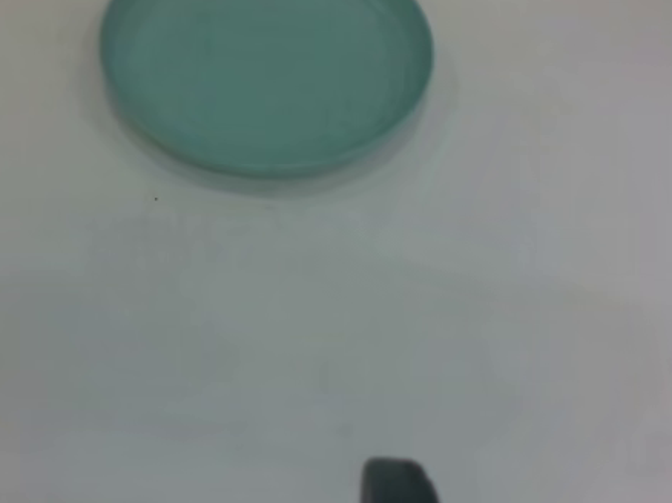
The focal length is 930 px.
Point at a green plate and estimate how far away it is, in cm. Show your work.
Location: (266, 52)
Opposite edges: (102, 53), (431, 53)
Apparent size = 431 - 102 = 329 px
Actual size ~ 20.1 cm
Distance = focal length * actual size / apparent size = 930 * 20.1 / 329 = 56.8 cm
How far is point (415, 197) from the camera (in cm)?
53.7
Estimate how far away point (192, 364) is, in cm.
48.1
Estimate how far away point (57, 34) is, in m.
0.599
